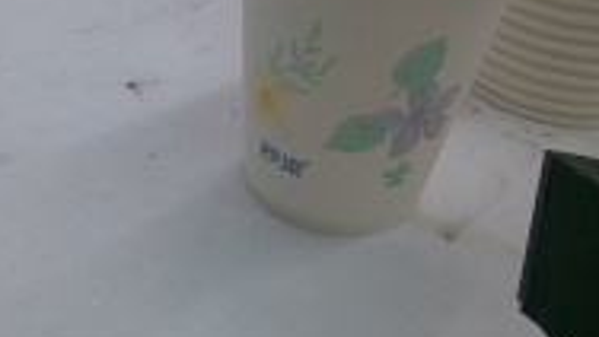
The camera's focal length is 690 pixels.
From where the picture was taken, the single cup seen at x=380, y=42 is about 15.5 centimeters away.
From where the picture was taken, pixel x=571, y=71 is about 24.8 centimeters away.
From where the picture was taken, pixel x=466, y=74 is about 17.3 centimeters away.
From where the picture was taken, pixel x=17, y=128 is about 21.5 centimeters away.
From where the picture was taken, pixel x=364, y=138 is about 17.3 centimeters away.
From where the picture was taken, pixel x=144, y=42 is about 27.4 centimeters away.
